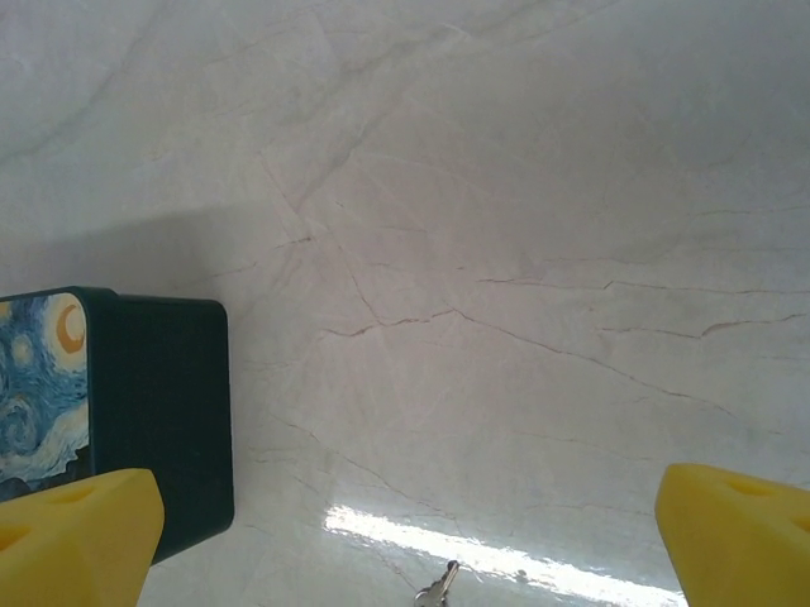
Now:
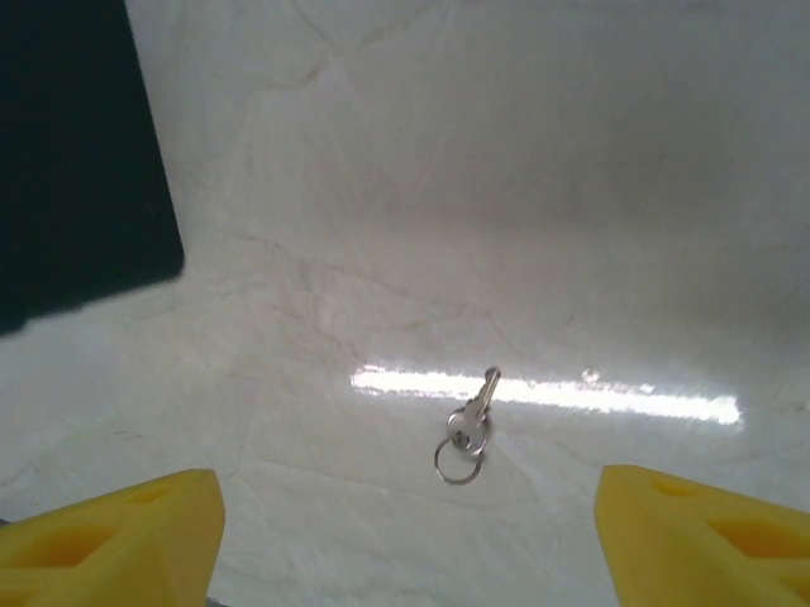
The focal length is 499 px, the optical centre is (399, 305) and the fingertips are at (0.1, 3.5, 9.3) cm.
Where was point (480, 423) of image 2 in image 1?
[439, 602]
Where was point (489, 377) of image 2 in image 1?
[450, 567]
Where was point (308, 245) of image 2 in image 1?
[334, 441]
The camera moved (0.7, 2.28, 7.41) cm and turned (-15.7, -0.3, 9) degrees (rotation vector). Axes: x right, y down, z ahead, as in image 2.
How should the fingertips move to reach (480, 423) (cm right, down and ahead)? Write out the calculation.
In image 1: (439, 602)
Lens distortion: small, but the shift is too small to rely on once the turn is undone
Estimated depth ≈ 15.9 cm
Right of the camera = (x - centre x) · depth / focal length = (480 - 399) · 15.9 / 499 = 2.6 cm
Down from the camera = (y - centre y) · depth / focal length = (423 - 305) · 15.9 / 499 = 3.8 cm
From the fingertips = (right, down, depth) - fingertips = (2.6, 3.8, 15.9) - (0.1, 3.5, 9.3) = (2.5, 0.3, 6.6) cm
Is that point where the fingertips would close? no
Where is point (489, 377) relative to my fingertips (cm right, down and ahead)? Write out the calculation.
In image 1: (450, 567)
Lens distortion: small, but the shift is too small to rely on once the turn is undone
Estimated depth ≈ 15.3 cm
Right of the camera = (x - centre x) · depth / focal length = (489 - 399) · 15.3 / 499 = 2.8 cm
Down from the camera = (y - centre y) · depth / focal length = (377 - 305) · 15.3 / 499 = 2.2 cm
From the fingertips = (right, down, depth) - fingertips = (2.8, 2.2, 15.3) - (0.1, 3.5, 9.3) = (2.7, -1.3, 6.0) cm
Is that point where the fingertips would close? no
